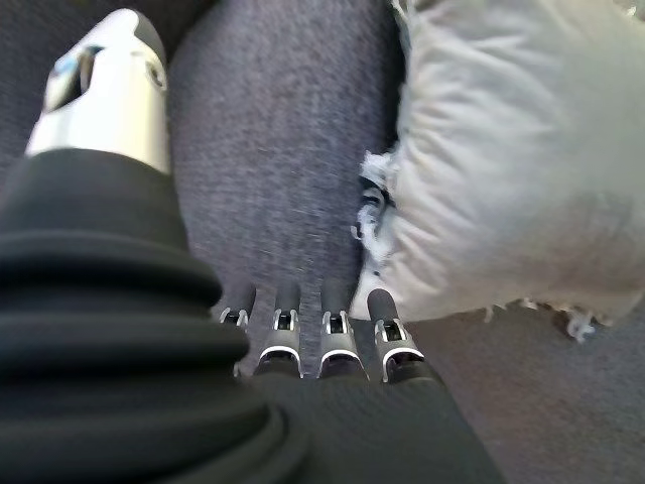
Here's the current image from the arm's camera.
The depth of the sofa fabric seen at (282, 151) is 35.1 cm.
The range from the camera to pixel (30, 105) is 60.1 cm.
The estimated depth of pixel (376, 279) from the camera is 31.3 cm.
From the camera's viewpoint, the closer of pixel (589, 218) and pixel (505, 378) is pixel (589, 218).
